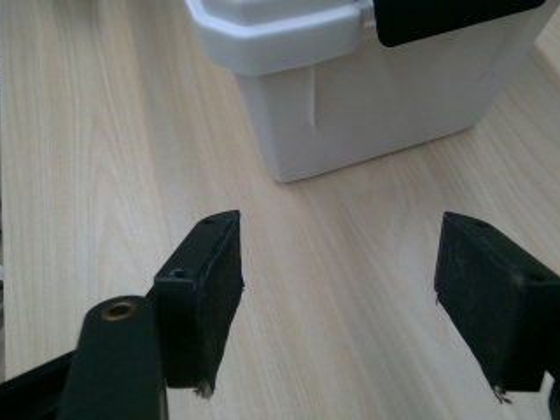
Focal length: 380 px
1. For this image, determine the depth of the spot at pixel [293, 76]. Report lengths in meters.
0.160
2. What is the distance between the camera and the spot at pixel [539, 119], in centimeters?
26.3
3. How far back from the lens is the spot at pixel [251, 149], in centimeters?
27.1
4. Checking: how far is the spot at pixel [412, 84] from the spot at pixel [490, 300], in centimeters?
14.5
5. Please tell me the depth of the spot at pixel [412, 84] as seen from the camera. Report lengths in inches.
7.5
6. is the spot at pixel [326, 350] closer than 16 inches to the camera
yes
